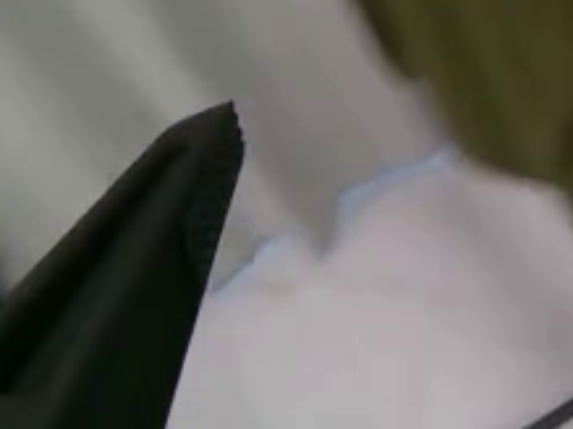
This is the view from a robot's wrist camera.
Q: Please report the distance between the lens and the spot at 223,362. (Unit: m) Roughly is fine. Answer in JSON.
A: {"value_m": 1.2}
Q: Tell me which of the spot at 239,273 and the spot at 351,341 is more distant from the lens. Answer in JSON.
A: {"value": "spot at 239,273"}
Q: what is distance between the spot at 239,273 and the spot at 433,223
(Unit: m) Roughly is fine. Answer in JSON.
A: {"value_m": 0.3}
